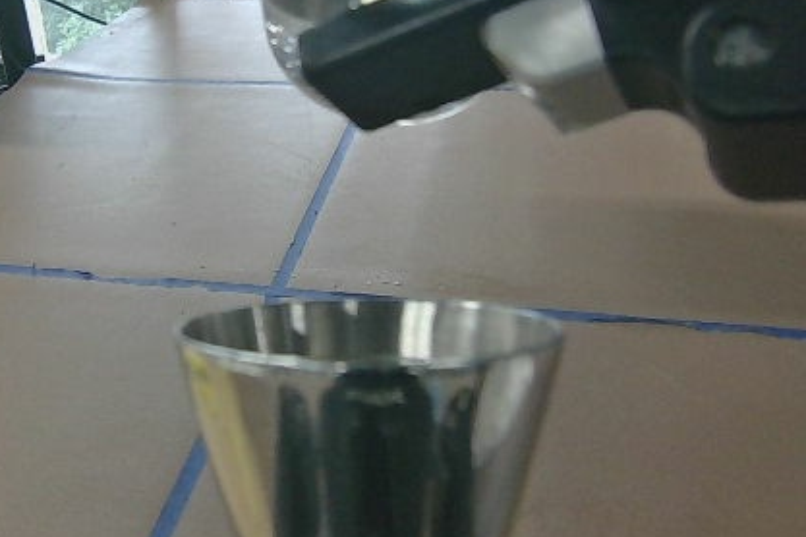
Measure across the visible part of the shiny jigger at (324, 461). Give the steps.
True size ≈ 5.9 cm
Edges: (211, 461), (526, 461)
Size in the image = 526 − 211 = 315 px
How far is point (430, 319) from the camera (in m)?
0.23
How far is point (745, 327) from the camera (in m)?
0.52
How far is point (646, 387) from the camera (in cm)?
47.9
